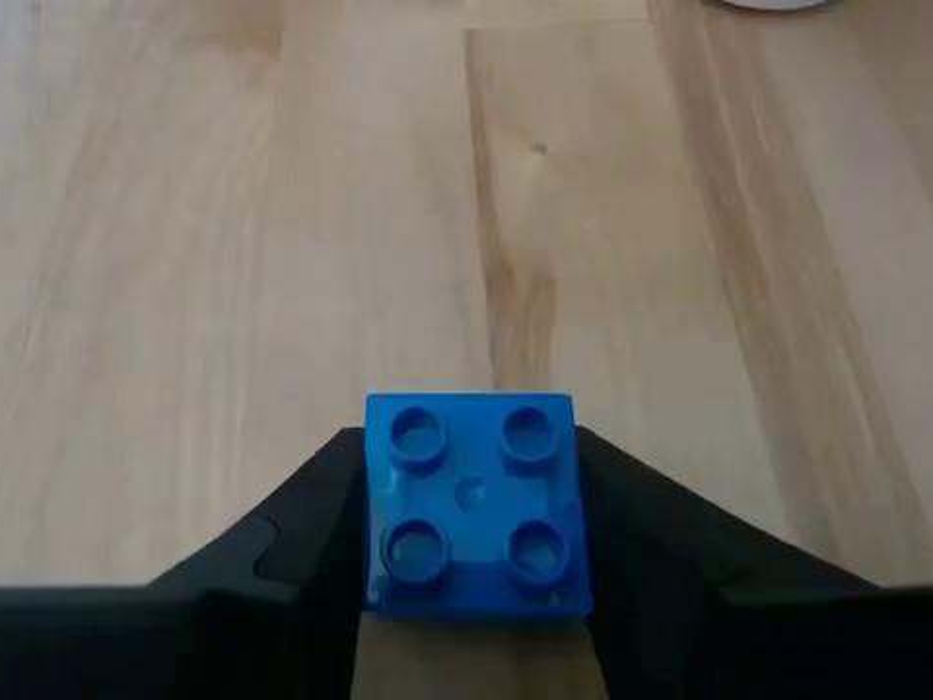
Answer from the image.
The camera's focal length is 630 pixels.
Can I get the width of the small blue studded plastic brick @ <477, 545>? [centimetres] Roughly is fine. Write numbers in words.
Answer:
three centimetres
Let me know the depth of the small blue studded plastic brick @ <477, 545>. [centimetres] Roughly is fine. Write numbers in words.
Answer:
nine centimetres
